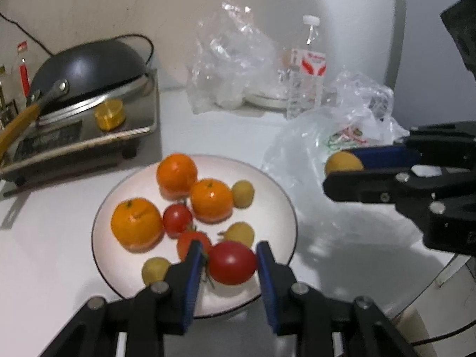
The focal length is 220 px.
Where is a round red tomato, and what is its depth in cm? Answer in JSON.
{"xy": [232, 264], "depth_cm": 10.6}
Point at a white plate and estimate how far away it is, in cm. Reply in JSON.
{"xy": [271, 216], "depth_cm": 19.8}
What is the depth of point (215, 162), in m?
0.241
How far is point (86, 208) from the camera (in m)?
0.219
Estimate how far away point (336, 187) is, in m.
0.110
